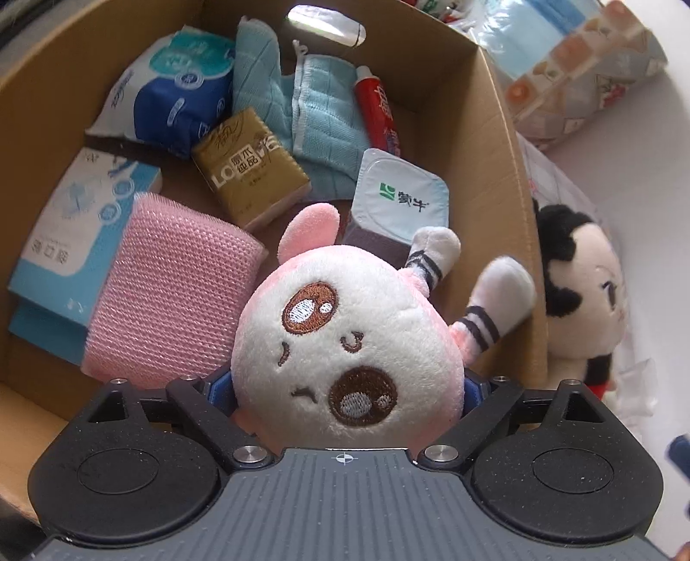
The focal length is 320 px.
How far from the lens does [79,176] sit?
0.142 meters

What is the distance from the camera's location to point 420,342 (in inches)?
3.60

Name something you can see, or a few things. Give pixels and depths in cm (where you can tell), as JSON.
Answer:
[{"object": "brown tissue pack", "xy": [250, 168], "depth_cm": 17.7}, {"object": "sealed yogurt cup", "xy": [399, 199], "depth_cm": 17.8}, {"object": "open cardboard box", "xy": [505, 143], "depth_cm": 16.4}, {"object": "red tube", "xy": [377, 112], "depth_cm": 24.7}, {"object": "blue-and-white packet", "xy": [65, 242]}, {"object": "pink-and-white plush", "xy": [345, 345], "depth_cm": 9.3}]

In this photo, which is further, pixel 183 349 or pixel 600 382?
pixel 600 382

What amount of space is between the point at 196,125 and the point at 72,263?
0.114 m

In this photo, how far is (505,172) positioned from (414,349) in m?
0.127

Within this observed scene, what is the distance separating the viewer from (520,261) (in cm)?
13.5

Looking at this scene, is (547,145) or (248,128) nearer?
(248,128)

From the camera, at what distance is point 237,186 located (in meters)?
0.176

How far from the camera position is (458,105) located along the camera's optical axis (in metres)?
0.225

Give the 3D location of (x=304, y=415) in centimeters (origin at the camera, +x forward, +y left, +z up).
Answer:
(9.2, 1.3, -4.0)

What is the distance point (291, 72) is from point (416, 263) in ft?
0.778

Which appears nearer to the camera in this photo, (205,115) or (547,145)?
(205,115)

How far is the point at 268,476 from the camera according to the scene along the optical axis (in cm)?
5.4

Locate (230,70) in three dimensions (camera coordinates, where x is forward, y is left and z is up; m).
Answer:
(0.185, 0.084, 0.155)

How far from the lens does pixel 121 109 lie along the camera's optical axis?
0.148 meters

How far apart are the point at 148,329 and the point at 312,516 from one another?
0.128 m

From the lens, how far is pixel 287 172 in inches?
7.04
